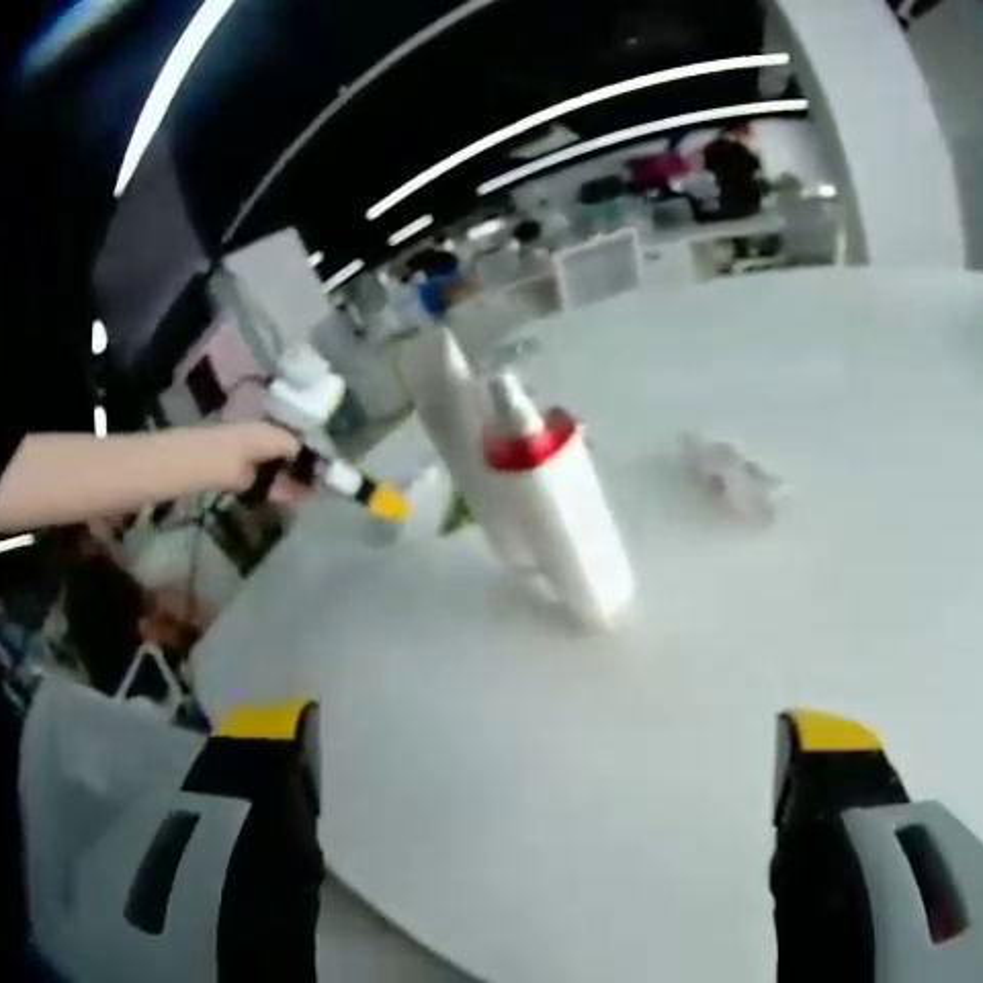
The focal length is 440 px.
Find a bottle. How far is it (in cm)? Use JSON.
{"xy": [553, 500], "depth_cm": 20.0}
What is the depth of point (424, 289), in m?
2.732
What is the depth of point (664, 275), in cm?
202.2
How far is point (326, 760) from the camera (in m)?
0.240
